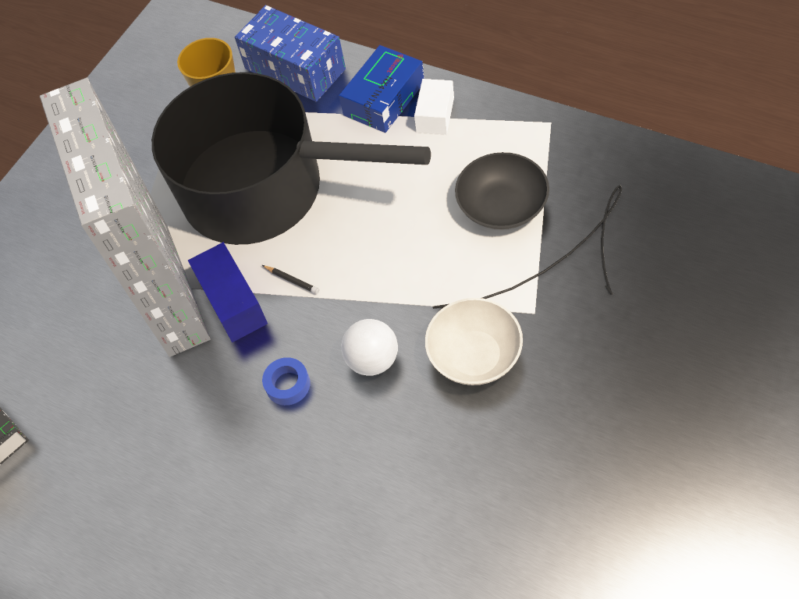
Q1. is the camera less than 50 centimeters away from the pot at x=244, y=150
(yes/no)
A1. no

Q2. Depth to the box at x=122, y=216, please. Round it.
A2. It's about 97 centimeters away.

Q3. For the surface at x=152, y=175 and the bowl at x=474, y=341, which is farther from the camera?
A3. That's the surface at x=152, y=175.

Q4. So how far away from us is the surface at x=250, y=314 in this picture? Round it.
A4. 118 centimeters from the camera.

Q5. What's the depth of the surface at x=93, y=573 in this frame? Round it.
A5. 108 centimeters.

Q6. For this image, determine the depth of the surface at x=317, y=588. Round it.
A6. Close to 104 centimeters.

